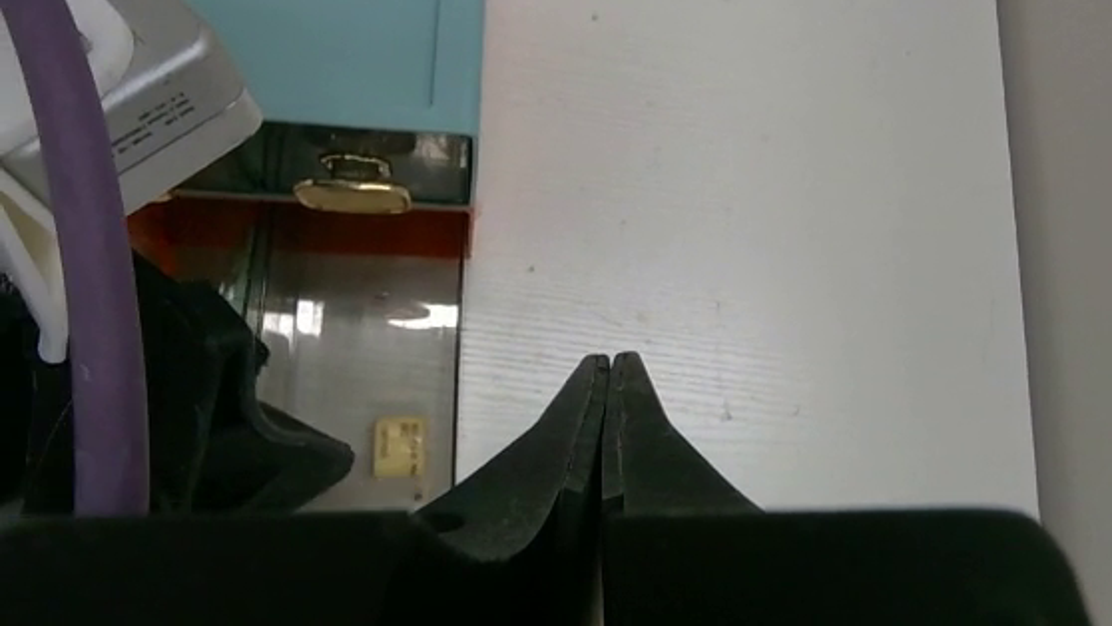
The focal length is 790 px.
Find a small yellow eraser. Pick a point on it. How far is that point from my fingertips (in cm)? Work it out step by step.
Where the fingertips would meet: pixel (613, 371), depth ≈ 14.9 cm
Small yellow eraser: pixel (401, 433), depth ≈ 34.6 cm
Ahead = object depth - fingertip depth = 34.6 - 14.9 = 19.7 cm
Right of the fingertips ≈ -10.0 cm
Down from the fingertips ≈ 5.3 cm
Distance = √(ahead² + right² + down²) = √(19.7² + (-10.0)² + 5.3²) = 22.7 cm
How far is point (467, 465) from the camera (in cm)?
36.5
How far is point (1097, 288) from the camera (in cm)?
41.6
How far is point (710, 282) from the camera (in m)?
0.418
